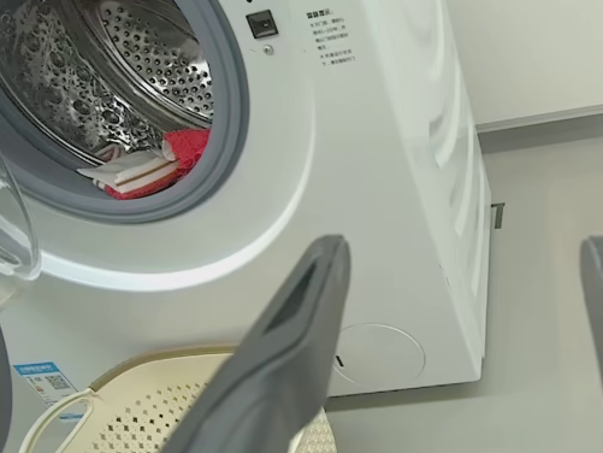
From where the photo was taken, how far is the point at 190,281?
0.664 meters

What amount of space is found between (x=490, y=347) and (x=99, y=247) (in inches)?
18.09

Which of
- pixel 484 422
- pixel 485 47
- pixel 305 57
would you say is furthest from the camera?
pixel 485 47

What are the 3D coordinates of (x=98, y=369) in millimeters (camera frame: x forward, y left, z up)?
(784, 234, -167)

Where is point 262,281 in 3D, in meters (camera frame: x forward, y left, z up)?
(0.633, 0.037, -0.054)

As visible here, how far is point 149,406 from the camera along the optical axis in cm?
74.0

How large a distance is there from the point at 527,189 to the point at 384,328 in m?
0.498

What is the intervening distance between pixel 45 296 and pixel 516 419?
0.530 m

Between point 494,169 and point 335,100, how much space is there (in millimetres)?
683

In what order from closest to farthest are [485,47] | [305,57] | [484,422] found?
[305,57]
[484,422]
[485,47]

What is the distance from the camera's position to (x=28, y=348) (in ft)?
2.607

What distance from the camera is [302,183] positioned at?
552mm

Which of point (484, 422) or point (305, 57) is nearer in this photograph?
point (305, 57)

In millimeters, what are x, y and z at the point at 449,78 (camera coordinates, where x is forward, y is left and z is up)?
(757, -189, 194)

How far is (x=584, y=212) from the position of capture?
886 mm

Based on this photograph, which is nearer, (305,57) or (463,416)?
(305,57)

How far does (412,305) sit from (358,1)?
307 millimetres

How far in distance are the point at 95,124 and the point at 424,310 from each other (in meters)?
0.419

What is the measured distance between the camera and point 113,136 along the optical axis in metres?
0.721

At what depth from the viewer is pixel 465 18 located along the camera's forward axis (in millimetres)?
988

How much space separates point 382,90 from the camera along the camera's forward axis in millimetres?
478

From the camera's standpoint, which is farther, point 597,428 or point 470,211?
point 470,211

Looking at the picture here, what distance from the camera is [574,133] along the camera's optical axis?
109.8cm
